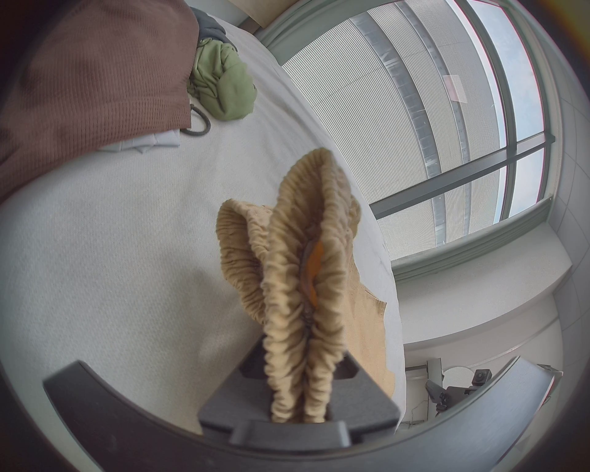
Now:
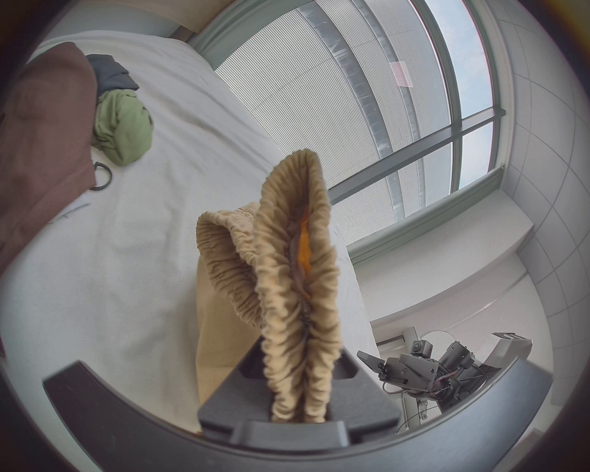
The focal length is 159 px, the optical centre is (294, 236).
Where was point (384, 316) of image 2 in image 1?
[414, 342]
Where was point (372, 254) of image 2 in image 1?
[414, 274]
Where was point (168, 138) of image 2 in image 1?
[262, 112]
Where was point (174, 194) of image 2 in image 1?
[274, 168]
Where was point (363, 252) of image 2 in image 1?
[404, 271]
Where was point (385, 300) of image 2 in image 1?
[418, 326]
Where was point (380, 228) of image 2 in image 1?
[426, 248]
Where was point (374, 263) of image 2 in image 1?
[413, 284]
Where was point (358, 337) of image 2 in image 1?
[396, 359]
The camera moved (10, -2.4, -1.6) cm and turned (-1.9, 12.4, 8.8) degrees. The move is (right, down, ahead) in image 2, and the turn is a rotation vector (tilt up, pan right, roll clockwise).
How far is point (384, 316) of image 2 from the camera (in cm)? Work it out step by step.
Same point in image 1: (414, 342)
Lens distortion: too large to triangulate
Depth by eye ≈ 164.0 cm
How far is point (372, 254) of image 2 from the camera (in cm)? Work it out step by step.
Same point in image 1: (414, 274)
Lens distortion: too large to triangulate
Depth by eye ≈ 189.5 cm
